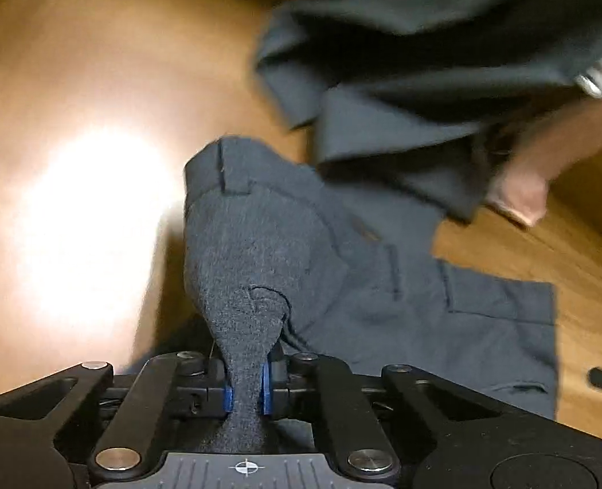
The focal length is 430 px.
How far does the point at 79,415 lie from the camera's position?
2.54 inches

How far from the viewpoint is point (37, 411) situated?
0.064 m

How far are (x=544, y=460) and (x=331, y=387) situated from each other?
0.150 feet

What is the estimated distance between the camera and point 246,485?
52mm

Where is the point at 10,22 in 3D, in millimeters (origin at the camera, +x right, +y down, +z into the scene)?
(-170, -132, 185)

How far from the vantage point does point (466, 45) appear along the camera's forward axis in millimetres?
242

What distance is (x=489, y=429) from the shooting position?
2.53 inches

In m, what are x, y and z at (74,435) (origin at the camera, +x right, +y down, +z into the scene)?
(-0.038, 0.033, 0.060)

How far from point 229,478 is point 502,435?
4.5cm

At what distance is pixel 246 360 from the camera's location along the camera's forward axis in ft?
0.356

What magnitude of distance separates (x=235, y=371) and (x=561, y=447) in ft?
0.256

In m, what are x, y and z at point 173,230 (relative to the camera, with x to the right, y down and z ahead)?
(-0.061, -0.007, 0.199)

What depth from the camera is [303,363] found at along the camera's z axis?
0.334ft

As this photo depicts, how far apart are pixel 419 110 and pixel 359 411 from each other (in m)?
0.215

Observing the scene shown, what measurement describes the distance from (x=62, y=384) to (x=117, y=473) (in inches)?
1.27

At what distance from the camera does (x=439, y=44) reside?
0.812 feet

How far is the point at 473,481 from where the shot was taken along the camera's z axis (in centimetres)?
5.2
